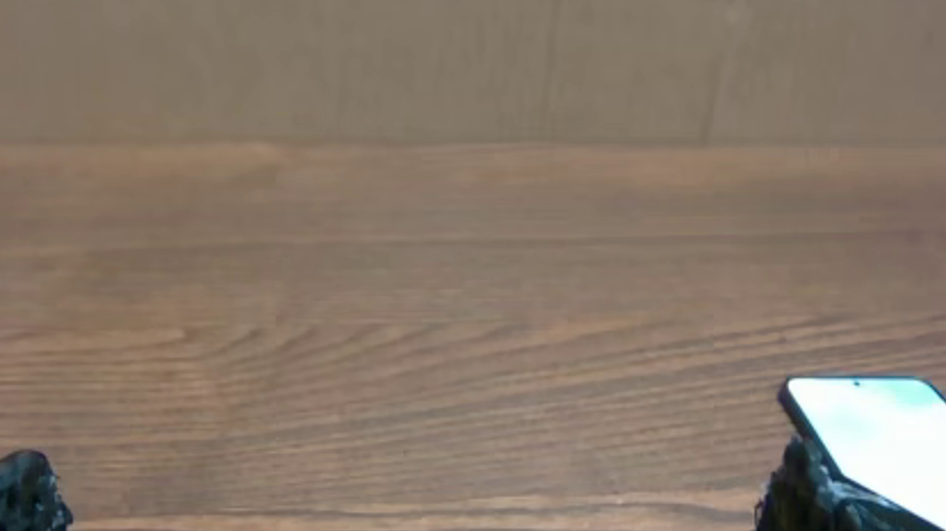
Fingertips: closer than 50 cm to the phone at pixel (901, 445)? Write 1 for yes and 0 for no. 1
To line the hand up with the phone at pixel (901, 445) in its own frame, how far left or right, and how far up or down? 21.5 cm to the right and 15.9 cm down
